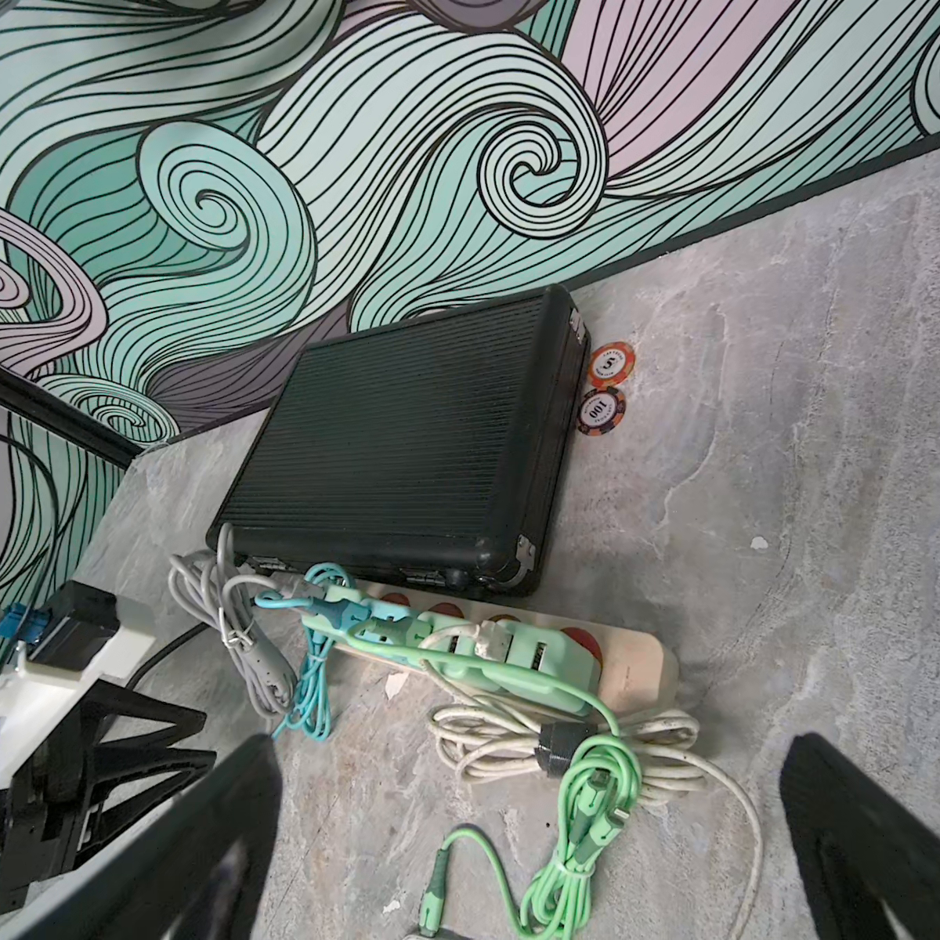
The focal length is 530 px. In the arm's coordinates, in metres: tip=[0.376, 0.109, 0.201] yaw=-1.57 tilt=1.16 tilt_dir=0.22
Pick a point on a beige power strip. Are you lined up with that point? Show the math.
Beige power strip: pixel (641, 674)
Going straight down, the gripper lands at: (723, 842)
Offset right in the image ≈ -0.020 m
Offset up in the image ≈ 0.063 m
Image right, in the arm's axes = (cos(yaw), sin(yaw)) = (cos(-1.57), sin(-1.57)) = (0.001, -1.000)
Image up, in the arm's axes = (-sin(yaw), cos(yaw)) = (1.000, 0.001)
Move = offset right × image right + offset up × image up = -0.020 × (0.001, -1.000) + 0.063 × (1.000, 0.001) = (0.063, 0.020) m
Goal = tip + move = (0.376, 0.109) + (0.063, 0.020) = (0.439, 0.129) m
Distance to move = √(0.063² + 0.020²) = 0.066 m
Lined up (within 0.02 m)? 0.066 ≥ 0.02, so no
